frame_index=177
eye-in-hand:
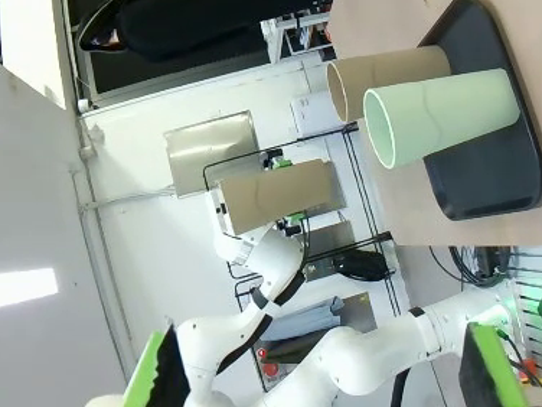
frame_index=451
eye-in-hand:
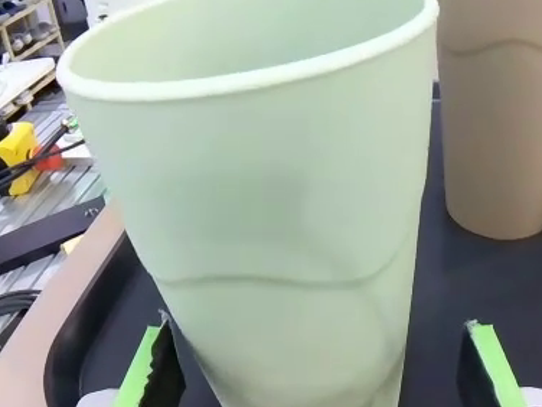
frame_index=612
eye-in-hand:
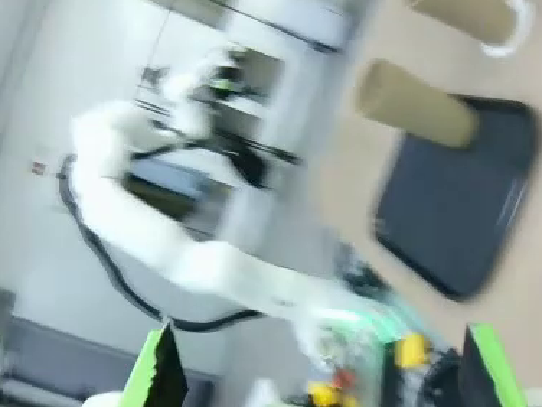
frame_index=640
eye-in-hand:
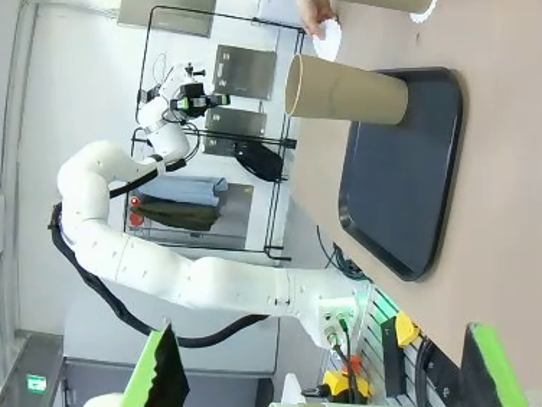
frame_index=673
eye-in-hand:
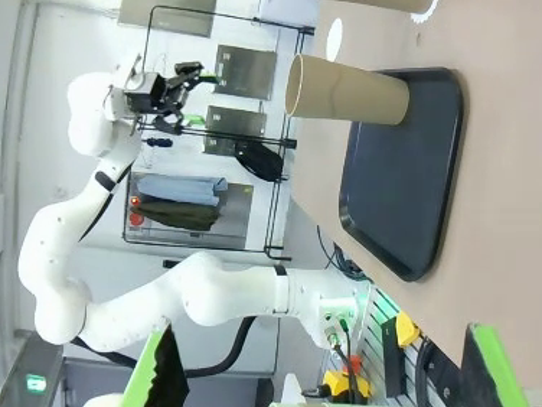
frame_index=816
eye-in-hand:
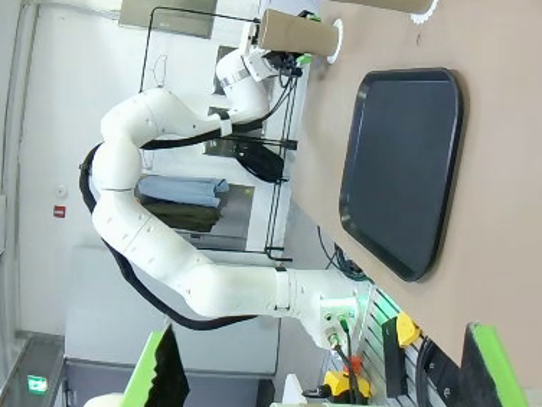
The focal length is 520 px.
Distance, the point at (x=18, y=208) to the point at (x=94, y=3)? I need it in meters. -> 1.79
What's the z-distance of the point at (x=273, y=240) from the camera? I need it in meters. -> 4.46
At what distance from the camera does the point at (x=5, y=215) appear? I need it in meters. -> 3.88
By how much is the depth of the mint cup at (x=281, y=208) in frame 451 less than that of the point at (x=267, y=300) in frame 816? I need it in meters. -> 1.01
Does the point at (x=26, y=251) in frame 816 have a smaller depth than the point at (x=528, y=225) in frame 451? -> No
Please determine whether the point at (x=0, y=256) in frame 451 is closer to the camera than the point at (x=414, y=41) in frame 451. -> No
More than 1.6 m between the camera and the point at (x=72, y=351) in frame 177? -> Yes
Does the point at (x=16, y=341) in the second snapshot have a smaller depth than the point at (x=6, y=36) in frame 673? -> Yes
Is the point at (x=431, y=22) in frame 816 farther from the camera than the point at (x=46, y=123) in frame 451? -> No
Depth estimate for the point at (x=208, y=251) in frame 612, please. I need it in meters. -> 1.04
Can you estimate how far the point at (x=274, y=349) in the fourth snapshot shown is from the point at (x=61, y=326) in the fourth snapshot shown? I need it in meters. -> 1.93
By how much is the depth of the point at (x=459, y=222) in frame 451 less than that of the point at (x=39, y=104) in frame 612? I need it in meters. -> 3.63
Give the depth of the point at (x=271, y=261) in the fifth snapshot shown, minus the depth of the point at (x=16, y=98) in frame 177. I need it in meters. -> 1.30
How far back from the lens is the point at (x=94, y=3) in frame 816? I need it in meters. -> 3.92
